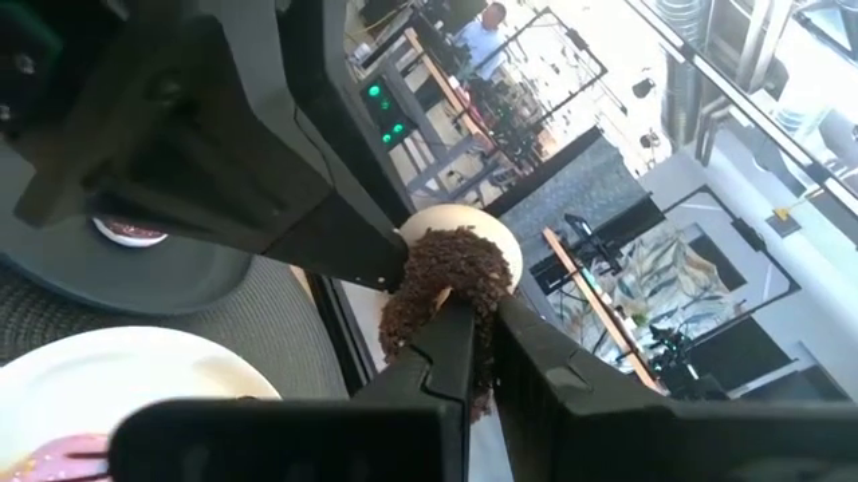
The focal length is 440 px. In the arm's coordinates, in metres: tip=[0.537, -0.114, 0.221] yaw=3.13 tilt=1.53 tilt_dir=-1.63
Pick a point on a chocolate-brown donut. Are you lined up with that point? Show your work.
Chocolate-brown donut: pixel (449, 284)
Spot straight below the gripper: (474, 314)
Gap right in the picture ~ -0.010 m
Gap up in the picture ~ 0.001 m
Picture right, in the arm's axes = (cos(yaw), sin(yaw)) = (cos(3.13), sin(3.13)) = (-1.000, 0.012)
Picture up, in the arm's axes = (-sin(yaw), cos(yaw)) = (-0.012, -1.000)
Move = gap right * picture right + gap up * picture up = -0.010 * (-1.000, 0.012) + 0.001 * (-0.012, -1.000) = (0.010, -0.001) m
Target = tip + move = (0.537, -0.114) + (0.010, -0.001) = (0.547, -0.115) m
Distance to move = sqrt(0.010**2 + (-0.001)**2) = 0.010 m
Lined up (within 0.02 m)? 0.010 < 0.02, so yes
